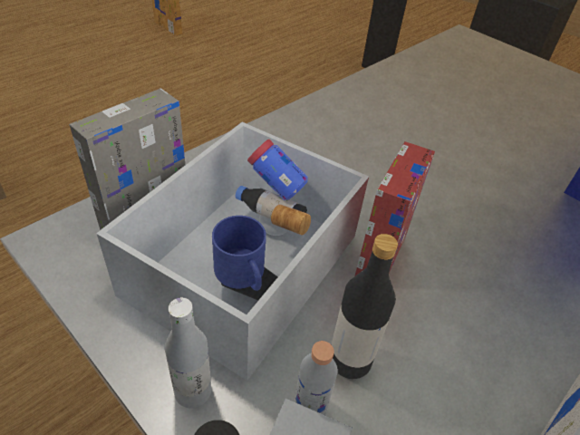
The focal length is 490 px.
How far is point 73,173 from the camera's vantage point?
2068 mm

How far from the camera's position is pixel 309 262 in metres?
0.84

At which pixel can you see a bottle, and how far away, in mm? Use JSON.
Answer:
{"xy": [188, 356], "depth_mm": 674}

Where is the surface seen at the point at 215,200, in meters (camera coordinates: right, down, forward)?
(-0.162, -0.036, 1.069)

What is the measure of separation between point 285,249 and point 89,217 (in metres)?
0.43

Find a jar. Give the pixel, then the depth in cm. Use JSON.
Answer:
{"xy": [277, 169], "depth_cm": 91.0}

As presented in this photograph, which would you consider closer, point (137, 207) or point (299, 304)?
point (137, 207)

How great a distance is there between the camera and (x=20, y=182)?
2006mm

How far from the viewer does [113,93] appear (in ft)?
8.27

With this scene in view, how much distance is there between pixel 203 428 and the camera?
0.63 meters

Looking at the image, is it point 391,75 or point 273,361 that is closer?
point 273,361

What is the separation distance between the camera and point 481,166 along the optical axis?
127.7 centimetres

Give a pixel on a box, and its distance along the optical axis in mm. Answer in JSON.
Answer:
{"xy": [397, 198], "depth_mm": 816}

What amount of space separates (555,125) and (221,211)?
3.374ft

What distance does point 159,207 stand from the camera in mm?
901

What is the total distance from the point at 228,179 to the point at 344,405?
53.0 centimetres

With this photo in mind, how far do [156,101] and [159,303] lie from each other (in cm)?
35.2

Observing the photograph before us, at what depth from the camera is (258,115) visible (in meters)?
2.47

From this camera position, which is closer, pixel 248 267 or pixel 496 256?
pixel 248 267

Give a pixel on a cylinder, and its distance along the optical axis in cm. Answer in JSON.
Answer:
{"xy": [291, 219], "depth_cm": 88.8}

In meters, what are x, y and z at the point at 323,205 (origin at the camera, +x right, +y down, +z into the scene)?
(0.070, -0.026, 1.047)
